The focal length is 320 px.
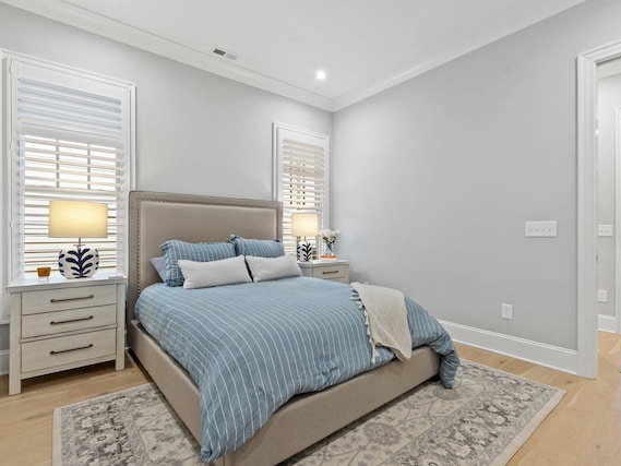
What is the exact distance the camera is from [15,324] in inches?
85.2

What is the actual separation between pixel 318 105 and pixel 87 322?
3.62 metres

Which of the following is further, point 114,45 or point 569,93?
point 114,45

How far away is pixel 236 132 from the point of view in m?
3.72

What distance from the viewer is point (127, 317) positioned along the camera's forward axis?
2897 mm

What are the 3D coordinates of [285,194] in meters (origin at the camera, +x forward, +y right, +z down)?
(4.15, -0.32, -0.49)

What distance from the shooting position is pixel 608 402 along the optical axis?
201 cm

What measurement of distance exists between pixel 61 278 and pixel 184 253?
89cm

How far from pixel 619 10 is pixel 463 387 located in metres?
2.87

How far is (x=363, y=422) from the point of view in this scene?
1.79 meters

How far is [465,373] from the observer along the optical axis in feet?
7.92

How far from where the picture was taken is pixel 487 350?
2.91 metres

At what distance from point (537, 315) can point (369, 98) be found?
3019 mm

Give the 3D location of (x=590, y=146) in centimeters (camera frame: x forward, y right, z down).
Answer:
(236, 207, -64)

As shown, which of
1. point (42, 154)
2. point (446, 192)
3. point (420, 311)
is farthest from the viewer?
point (446, 192)

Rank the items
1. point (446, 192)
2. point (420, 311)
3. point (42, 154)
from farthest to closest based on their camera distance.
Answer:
point (446, 192)
point (42, 154)
point (420, 311)

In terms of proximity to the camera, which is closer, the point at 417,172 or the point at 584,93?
the point at 584,93

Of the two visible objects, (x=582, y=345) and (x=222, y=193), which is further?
(x=222, y=193)

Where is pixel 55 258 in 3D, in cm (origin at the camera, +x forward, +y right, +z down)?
(265, -207, 20)

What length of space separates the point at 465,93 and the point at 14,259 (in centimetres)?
412

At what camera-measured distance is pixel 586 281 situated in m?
2.37

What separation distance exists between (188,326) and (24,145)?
2.12 m

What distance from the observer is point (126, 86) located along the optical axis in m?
2.98
